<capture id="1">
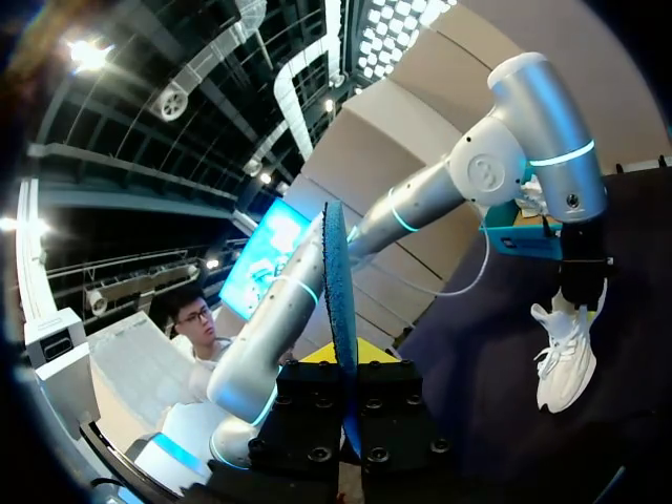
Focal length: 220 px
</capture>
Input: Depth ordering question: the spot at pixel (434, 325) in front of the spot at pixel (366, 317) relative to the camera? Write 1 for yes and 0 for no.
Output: 1
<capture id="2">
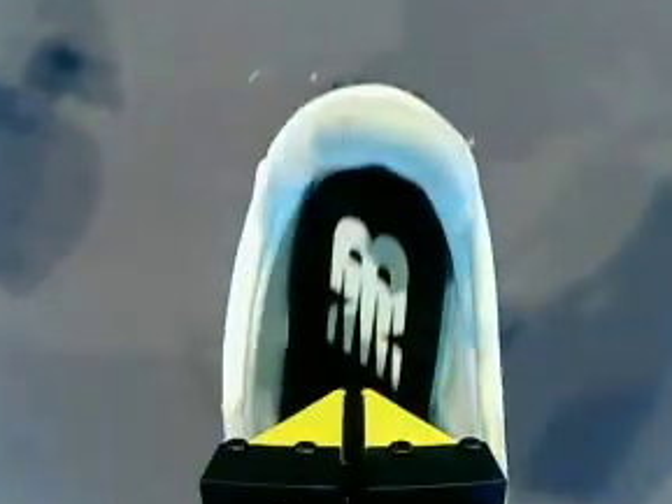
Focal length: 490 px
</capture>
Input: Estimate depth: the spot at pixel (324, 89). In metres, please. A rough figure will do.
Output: 0.2 meters
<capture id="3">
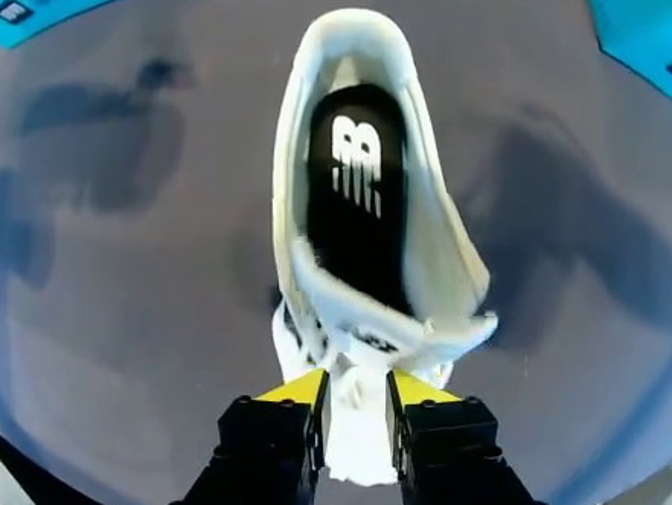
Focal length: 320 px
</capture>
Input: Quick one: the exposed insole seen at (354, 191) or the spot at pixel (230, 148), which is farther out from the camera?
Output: The spot at pixel (230, 148)
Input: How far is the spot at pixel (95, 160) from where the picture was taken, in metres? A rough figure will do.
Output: 0.2 meters
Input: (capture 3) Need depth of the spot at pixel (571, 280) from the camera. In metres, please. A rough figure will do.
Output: 0.2 meters
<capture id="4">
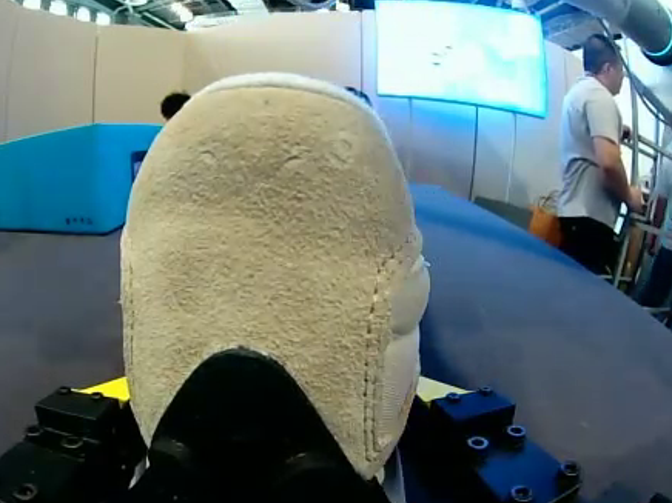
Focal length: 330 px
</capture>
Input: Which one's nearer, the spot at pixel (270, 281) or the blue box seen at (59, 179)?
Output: The spot at pixel (270, 281)
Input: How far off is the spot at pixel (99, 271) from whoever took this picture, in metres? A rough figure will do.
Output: 0.2 meters
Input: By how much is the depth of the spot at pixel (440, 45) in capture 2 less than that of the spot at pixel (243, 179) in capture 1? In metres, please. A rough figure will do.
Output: 6.4 meters
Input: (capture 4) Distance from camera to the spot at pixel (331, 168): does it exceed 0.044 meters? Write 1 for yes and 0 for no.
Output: 1
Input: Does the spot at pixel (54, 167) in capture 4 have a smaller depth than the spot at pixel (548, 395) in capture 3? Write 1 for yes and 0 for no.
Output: 0
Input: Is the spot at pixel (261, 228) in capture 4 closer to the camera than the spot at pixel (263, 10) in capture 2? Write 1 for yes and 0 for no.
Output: 1
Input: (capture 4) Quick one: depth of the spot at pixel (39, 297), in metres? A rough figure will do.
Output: 0.2 meters
